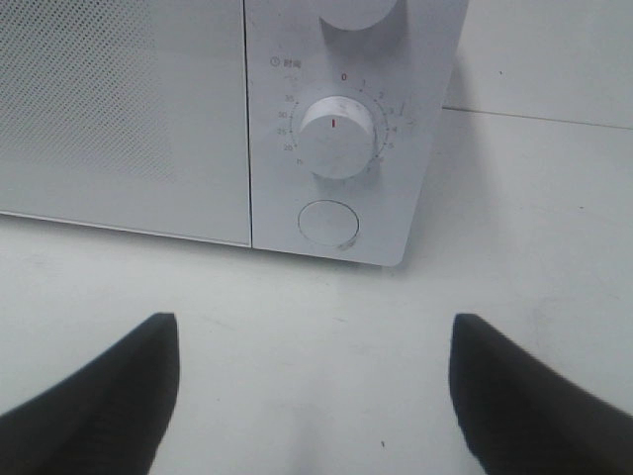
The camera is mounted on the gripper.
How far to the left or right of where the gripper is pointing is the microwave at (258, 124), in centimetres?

2.6 left

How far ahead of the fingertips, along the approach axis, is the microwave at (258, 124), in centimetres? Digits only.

15.2

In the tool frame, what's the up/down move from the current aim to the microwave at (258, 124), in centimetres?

2.7 up

